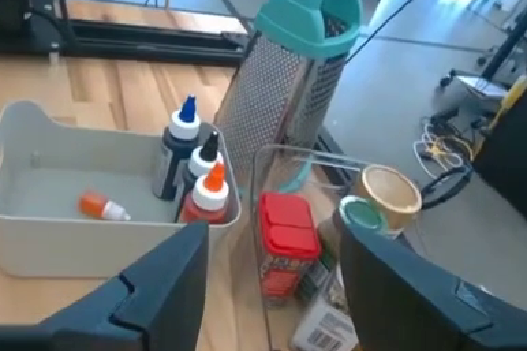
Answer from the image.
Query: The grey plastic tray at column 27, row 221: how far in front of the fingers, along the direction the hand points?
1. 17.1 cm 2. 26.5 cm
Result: 1
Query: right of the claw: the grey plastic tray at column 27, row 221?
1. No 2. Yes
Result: 1
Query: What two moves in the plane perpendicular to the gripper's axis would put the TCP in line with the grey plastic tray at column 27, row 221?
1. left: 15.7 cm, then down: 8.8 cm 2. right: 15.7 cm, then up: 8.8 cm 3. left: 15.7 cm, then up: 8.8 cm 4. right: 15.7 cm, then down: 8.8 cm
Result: 1
